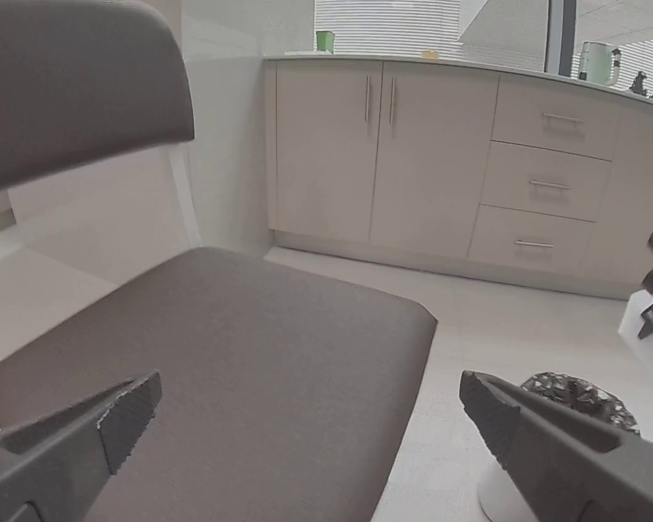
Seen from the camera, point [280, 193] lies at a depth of 48.4 in.
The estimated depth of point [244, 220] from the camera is 43.5 in.
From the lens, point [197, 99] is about 27.8 in away.
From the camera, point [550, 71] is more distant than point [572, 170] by 8.8 in.
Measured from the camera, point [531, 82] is 31.9 in away.
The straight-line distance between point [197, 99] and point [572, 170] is 46.6 in.
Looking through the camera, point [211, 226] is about 35.8 in away.
